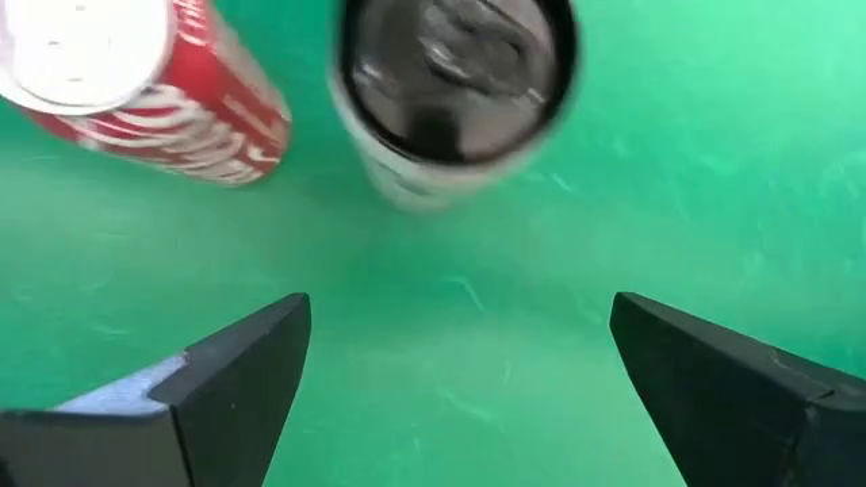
If a scanner moves across this frame right to left, which of the red can located at (133, 75) or the silver-walled can located at (455, 72) gets scanned earlier?
=> the silver-walled can
If the camera image were accidentally flipped horizontally once, which side of the gripper would the red can located at (133, 75) be on, right or left?
=> right
